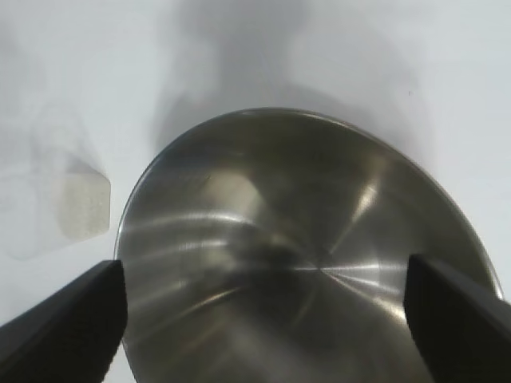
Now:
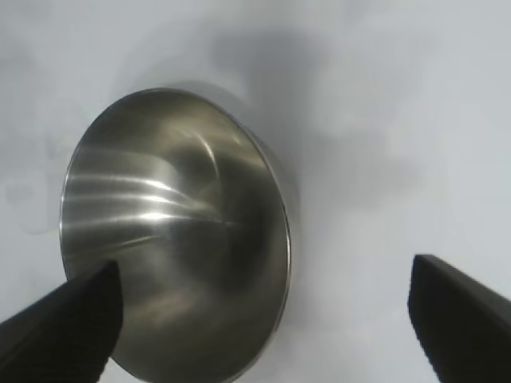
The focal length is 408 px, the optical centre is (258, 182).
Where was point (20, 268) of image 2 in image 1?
out of view
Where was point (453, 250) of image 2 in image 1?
out of view
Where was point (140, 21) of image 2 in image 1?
[153, 12]
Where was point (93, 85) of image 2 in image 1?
[93, 86]
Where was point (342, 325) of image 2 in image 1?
out of view
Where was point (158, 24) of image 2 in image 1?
[177, 19]
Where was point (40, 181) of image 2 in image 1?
[26, 194]
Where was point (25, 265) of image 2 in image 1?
[8, 290]
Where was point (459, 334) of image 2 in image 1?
on the gripper
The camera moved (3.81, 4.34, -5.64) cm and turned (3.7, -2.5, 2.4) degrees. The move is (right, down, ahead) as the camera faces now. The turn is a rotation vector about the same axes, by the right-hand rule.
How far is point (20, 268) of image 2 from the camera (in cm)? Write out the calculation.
Match in image 1: out of view, so can't triangulate
Estimated depth ≈ 42.9 cm
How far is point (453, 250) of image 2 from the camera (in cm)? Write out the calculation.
Match in image 1: out of view, so can't triangulate
Estimated depth ≈ 25.3 cm
